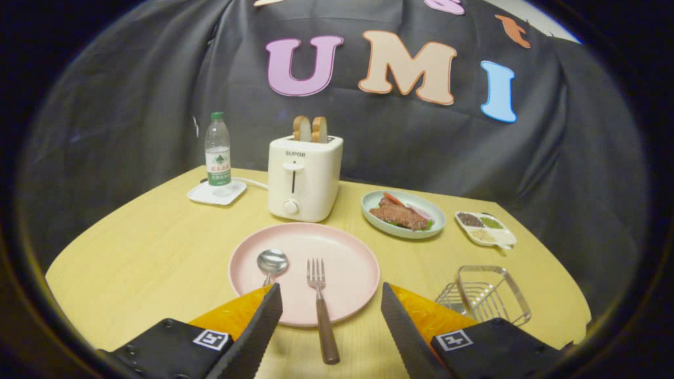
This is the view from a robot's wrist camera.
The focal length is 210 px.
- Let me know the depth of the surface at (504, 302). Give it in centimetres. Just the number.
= 21.8
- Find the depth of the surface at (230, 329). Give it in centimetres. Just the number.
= 7.2
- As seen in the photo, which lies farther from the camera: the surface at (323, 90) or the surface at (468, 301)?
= surface at (323, 90)
